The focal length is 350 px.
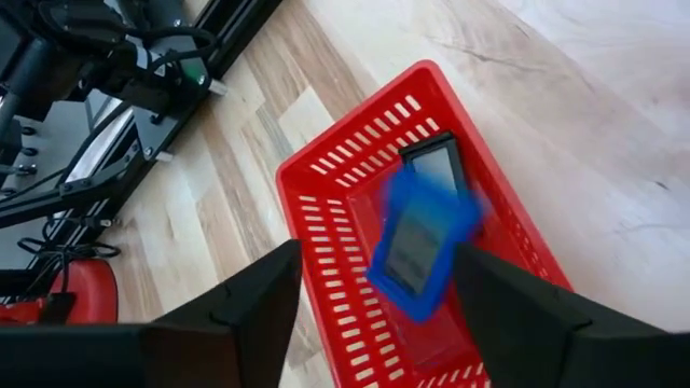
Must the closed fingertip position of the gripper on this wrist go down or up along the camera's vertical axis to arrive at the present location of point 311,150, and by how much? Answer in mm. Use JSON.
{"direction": "up", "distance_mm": 46}

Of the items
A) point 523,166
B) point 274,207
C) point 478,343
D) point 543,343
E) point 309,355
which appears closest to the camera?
point 543,343

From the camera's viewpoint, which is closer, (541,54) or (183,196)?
(541,54)

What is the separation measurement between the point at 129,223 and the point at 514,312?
494 millimetres

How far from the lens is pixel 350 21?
0.29 meters

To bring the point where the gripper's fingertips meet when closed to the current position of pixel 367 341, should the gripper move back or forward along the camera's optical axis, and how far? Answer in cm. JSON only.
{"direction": "forward", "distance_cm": 8.2}

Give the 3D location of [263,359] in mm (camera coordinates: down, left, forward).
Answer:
(34, 17, 72)

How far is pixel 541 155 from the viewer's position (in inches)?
7.41

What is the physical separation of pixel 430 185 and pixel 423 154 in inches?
0.87

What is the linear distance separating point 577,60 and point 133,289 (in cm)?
48.1

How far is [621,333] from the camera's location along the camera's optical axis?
5.5 cm

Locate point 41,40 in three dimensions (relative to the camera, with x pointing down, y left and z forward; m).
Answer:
(-0.119, 0.233, 0.265)

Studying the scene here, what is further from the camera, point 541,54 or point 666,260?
point 541,54

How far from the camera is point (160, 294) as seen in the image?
0.38 m

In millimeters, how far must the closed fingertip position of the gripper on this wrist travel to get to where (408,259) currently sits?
96

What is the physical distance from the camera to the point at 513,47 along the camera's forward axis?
0.21 meters

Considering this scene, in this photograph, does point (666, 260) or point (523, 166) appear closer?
point (666, 260)

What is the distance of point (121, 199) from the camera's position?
0.46 meters

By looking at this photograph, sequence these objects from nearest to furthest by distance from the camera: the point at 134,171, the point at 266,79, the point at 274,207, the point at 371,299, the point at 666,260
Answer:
the point at 666,260 < the point at 371,299 < the point at 274,207 < the point at 266,79 < the point at 134,171

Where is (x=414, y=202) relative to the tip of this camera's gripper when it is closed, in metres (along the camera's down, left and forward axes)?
(-0.015, -0.029, 0.095)

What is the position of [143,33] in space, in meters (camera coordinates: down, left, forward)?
(-0.164, 0.204, 0.349)

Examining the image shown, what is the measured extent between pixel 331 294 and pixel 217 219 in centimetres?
19.1

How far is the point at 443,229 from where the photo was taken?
190 millimetres

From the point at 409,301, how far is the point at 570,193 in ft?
0.33

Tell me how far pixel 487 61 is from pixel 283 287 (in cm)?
19.7

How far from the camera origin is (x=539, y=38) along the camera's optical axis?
199 millimetres

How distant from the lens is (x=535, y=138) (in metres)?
0.19
